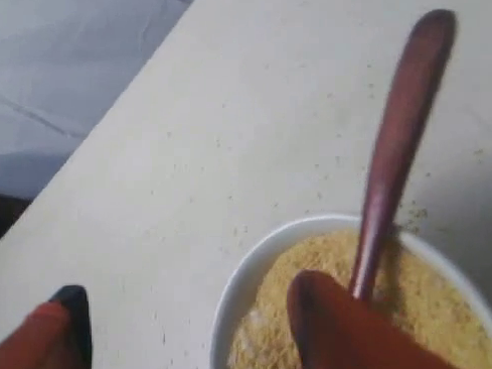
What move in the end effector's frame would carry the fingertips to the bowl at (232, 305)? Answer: Using the gripper's own axes, the move from the fingertips to the bowl at (232, 305) is 1.8 cm to the right, 4.9 cm down and 8.0 cm forward.
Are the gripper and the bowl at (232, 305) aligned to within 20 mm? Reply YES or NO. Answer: NO
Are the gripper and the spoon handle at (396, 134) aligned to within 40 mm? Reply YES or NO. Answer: NO
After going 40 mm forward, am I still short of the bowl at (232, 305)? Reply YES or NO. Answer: YES
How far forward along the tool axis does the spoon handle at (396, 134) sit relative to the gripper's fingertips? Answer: Looking down the gripper's axis, the fingertips are behind the spoon handle at (396, 134) by 4.5 cm.
